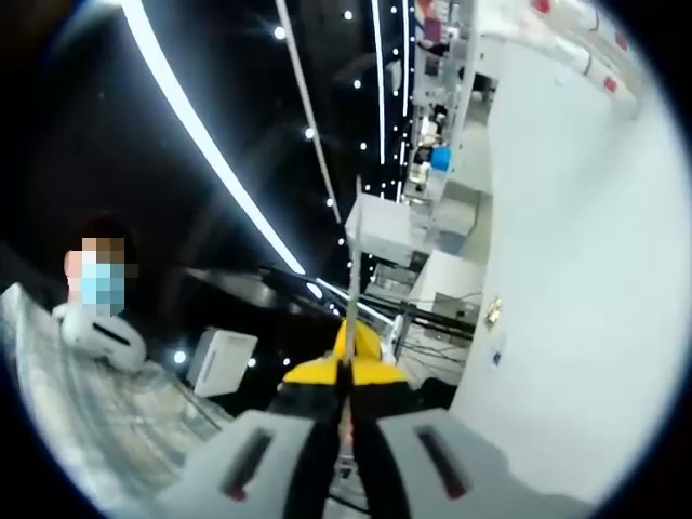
How far would I have to move to get from the white box seen at (222, 361) to the point at (279, 251) in a straight line?
A) 3.7 m
B) 2.4 m
C) 1.6 m
D) 5.5 m
Answer:
C) 1.6 m
How far from the camera would you say the white box seen at (222, 361) is?
A) 1.3 m
B) 2.2 m
C) 3.5 m
D) 0.8 m
Answer:
B) 2.2 m
Camera-wise, the point at (279, 251) or the point at (406, 429), which is closer?
A) the point at (406, 429)
B) the point at (279, 251)
Answer:
A) the point at (406, 429)
How far does the point at (406, 429) sit from the point at (199, 125)?
A) 2.0 m
B) 1.1 m
Answer:
A) 2.0 m
